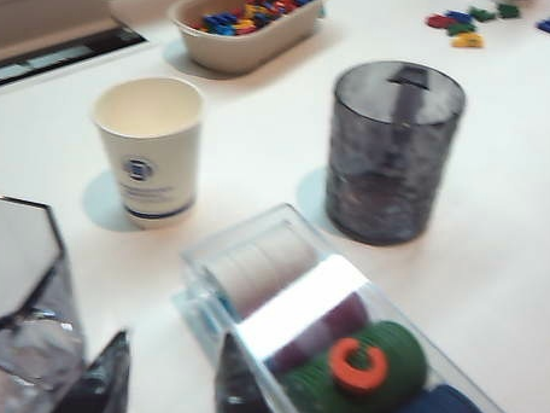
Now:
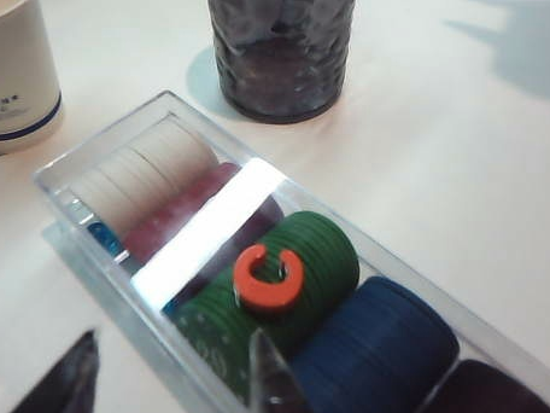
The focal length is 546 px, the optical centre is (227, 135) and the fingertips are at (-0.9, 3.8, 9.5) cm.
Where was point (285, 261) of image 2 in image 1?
[372, 356]
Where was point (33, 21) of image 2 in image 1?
[198, 136]
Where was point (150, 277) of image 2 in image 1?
[262, 345]
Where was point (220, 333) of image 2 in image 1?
[315, 402]
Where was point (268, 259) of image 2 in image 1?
[358, 352]
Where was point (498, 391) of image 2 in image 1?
out of view
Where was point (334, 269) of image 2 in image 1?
[409, 371]
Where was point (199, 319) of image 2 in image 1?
[299, 388]
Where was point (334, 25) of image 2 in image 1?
[429, 175]
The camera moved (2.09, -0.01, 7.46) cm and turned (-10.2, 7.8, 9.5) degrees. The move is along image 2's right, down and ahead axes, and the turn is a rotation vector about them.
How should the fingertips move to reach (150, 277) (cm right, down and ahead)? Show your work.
Match in image 1: (262, 345)
Lens distortion: small
With the camera's turn undone = (262, 345) rotated by (10.2, -7.8, -9.5) degrees = (212, 237)
Parallax in x = 212 − 150 = 62 px
Pixels from centre = 212 − 227 = -15 px
Depth = (focal length × move right − pixels from centre × move ahead) ÷ parallax = (546 × 2.09 − (-15) × 7.46) ÷ 62 = (1141.14 − (-111.9)) ÷ 62 = 1253.04 ÷ 62 = 20.2 cm
Right of the camera = (x − centre x) × depth ÷ focal length = (150 − 227) × 20.2 ÷ 546 = -2.8 cm
Down from the camera = (y − centre y) × depth ÷ focal length = (277 − 135) × 20.2 ÷ 546 = 5.3 cm
Offset = (right, down, depth) − fingertips = (-2.8, 5.3, 20.2) − (-0.9, 3.8, 9.5) = (-1.9, 1.5, 10.7) cm
If I closed now, would that point be between the fingertips? no
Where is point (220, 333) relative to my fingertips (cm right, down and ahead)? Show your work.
Match in image 1: (315, 402)
Lens distortion: small
With the camera's turn undone = (315, 402) rotated by (10.2, -7.8, -9.5) degrees = (269, 277)
Parallax in y = 277 − 333 = -56 px
Pixels from centre = 277 − 135 = 142 px
Depth = (focal length × move down − pixels from centre × move ahead) ÷ parallax = (546 × (-0.01) − 142 × 7.46) ÷ (-56) = (-5.46 − 1059.32) ÷ (-56) = -1064.78 ÷ (-56) = 19.0 cm
Right of the camera = (x − centre x) × depth ÷ focal length = (220 − 227) × 19.0 ÷ 546 = -0.2 cm
Down from the camera = (y − centre y) × depth ÷ focal length = (333 − 135) × 19.0 ÷ 546 = 6.9 cm
Offset = (right, down, depth) − fingertips = (-0.2, 6.9, 19.0) − (-0.9, 3.8, 9.5) = (0.7, 3.1, 9.5) cm
If I closed now, would that point be between the fingertips? no
